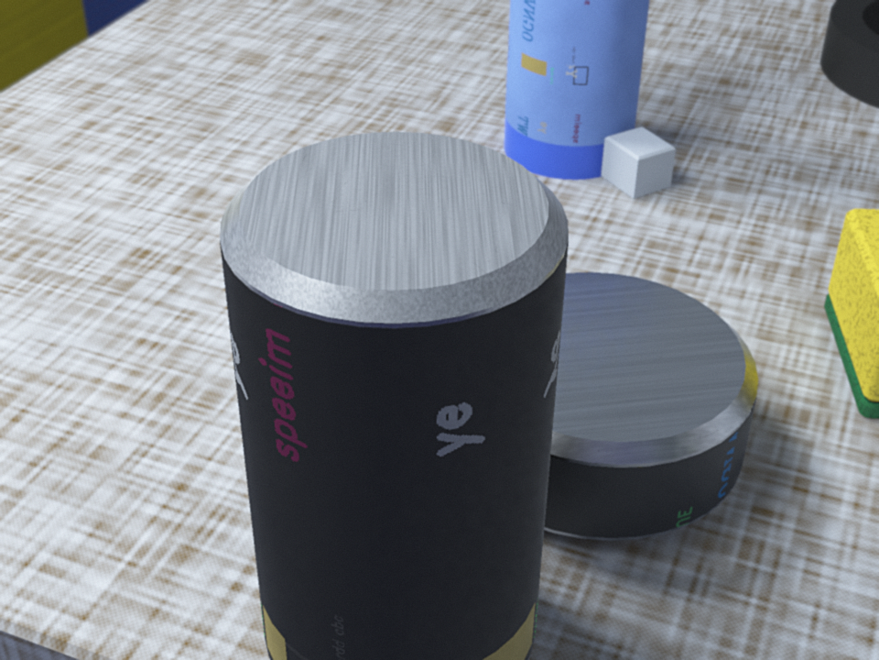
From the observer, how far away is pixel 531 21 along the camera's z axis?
45.6 centimetres

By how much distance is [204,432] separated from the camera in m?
0.36

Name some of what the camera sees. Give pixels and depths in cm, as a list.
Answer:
- can [396,394]: 21.6 cm

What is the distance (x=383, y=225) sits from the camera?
224 millimetres

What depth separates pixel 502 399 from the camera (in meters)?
0.23

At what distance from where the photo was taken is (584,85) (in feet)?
1.52

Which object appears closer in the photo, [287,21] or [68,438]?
[68,438]

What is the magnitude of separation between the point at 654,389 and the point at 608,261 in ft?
0.40

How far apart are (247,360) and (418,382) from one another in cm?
3.6

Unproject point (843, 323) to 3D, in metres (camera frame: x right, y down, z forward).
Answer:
(0.129, -0.002, 0.391)

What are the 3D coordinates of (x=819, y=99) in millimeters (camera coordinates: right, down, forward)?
(169, -103, 547)

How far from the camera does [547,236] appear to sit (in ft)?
0.73

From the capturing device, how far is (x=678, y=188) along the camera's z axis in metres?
0.48

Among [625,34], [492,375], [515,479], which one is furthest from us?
[625,34]

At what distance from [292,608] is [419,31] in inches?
15.75

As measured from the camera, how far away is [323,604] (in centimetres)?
25.3

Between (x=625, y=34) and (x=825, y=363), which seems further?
(x=625, y=34)

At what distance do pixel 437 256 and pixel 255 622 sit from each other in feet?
0.43
